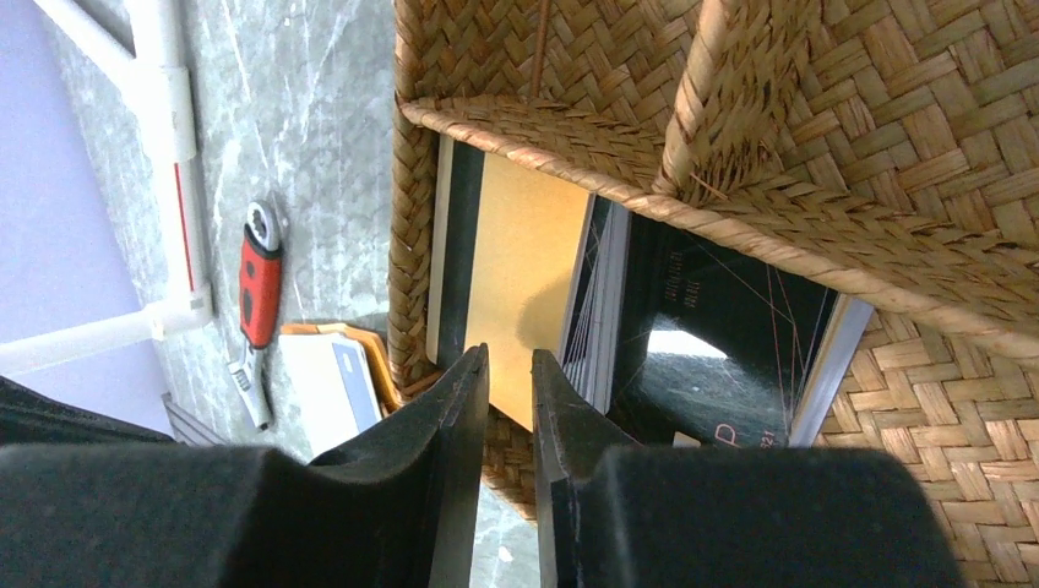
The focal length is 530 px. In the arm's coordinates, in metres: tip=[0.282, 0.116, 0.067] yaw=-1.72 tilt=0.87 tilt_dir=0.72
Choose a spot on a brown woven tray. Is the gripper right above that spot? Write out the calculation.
Brown woven tray: at (812, 131)
Where the gripper would land: (618, 304)
Offset right in the image ≈ 0.054 m
Offset up in the image ≈ 0.061 m
Image right, in the arm's axes = (cos(yaw), sin(yaw)) = (cos(-1.72), sin(-1.72)) = (-0.149, -0.989)
Image up, in the arm's axes = (-sin(yaw), cos(yaw)) = (0.989, -0.149)
Move = offset right * image right + offset up * image up = 0.054 * (-0.149, -0.989) + 0.061 * (0.989, -0.149) = (0.052, -0.062) m
New position = tip + move = (0.282, 0.116) + (0.052, -0.062) = (0.334, 0.054) m
Distance to move = sqrt(0.052^2 + (-0.062)^2) = 0.081 m
Lined up (within 0.02 m)? 0.081 >= 0.02, so no
